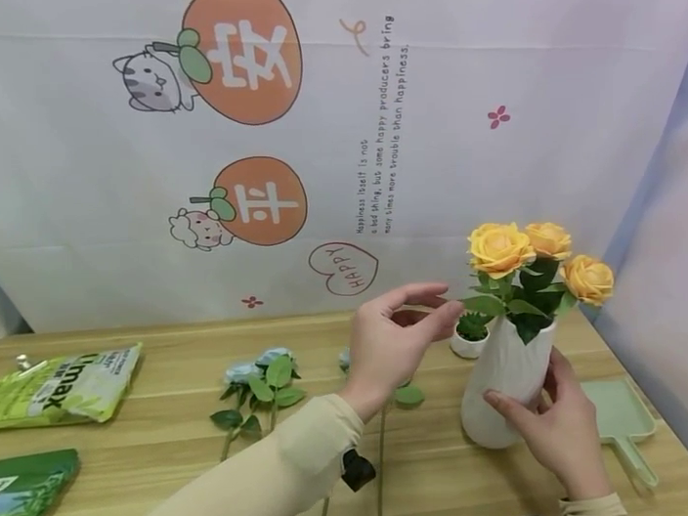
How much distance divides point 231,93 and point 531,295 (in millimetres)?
419

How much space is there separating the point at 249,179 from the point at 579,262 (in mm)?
425

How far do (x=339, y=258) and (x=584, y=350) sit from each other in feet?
1.49

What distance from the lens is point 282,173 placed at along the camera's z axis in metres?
0.63

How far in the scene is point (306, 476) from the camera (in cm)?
39.2

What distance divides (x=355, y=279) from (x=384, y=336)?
348 mm

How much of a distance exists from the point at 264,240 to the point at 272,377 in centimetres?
22.2

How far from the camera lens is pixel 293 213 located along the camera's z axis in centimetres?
67.2

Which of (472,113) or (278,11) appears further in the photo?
(472,113)

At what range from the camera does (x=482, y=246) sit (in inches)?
16.11

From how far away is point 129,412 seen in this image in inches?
26.23

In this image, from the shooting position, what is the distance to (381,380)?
425 millimetres

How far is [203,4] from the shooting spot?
48.6cm

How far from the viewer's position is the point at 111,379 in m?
0.68

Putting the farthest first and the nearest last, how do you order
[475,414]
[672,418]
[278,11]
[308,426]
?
[672,418]
[475,414]
[278,11]
[308,426]

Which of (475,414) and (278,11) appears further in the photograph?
(475,414)

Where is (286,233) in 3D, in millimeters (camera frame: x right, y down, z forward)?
(-84, -41, 699)

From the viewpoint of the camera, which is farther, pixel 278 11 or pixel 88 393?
pixel 88 393

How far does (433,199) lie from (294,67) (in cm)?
27.3

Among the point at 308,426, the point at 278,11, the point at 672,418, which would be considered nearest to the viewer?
the point at 308,426

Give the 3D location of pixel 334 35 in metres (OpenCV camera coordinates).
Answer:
(-0.010, -0.270, 0.511)

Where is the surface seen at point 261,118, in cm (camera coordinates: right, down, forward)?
(-9.7, -18.6, 56.9)

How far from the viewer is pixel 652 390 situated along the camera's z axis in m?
0.69
